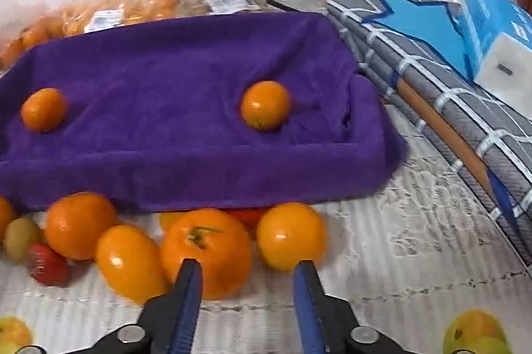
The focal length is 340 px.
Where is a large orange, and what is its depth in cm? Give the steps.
Pixel: (206, 252)
Edge pixels: (160, 254), (253, 254)
Size in pixels = 253 - 160 = 93 px
Physical size ≈ 4.1 cm
Distance = focal length × physical size / size in pixels = 340 × 4.1 / 93 = 15.0 cm
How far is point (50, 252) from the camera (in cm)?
15.9
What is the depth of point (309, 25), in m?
0.293
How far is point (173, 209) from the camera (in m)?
0.193
